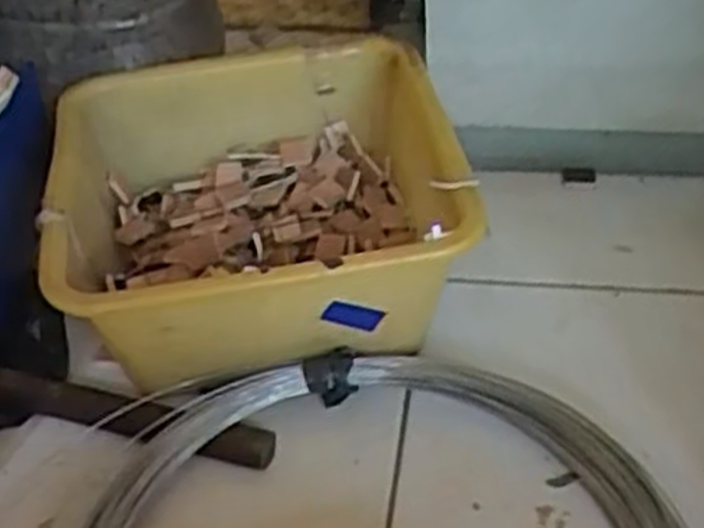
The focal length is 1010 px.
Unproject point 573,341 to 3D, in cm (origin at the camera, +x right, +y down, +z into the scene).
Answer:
(15.8, 5.5, 72.7)

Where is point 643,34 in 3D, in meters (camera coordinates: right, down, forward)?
(0.214, -0.169, 0.756)

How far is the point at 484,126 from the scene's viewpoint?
0.813m

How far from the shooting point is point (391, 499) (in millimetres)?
624

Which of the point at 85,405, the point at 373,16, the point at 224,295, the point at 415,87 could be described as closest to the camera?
the point at 224,295

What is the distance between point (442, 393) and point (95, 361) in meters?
0.244

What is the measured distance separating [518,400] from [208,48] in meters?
0.360

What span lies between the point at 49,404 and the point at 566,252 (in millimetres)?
388

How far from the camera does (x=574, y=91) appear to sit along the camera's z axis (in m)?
0.789

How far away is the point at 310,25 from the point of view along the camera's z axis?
106.9 cm

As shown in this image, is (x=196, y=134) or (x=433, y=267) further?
(x=196, y=134)

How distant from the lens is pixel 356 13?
1085 millimetres

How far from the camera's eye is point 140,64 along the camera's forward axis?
773 mm

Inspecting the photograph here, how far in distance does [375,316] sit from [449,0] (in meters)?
0.246

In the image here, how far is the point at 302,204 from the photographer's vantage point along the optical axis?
2.430 feet

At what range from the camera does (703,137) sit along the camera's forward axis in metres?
0.807

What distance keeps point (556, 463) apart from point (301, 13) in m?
0.605

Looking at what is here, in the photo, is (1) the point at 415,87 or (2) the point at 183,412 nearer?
(2) the point at 183,412

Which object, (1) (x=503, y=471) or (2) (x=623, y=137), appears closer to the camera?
(1) (x=503, y=471)

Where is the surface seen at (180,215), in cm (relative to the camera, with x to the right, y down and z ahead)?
(-12.6, -3.6, 74.2)

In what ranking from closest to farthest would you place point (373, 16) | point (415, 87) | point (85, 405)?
point (85, 405) < point (415, 87) < point (373, 16)

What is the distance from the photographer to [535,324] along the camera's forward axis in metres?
0.732

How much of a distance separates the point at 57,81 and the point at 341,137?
228 mm
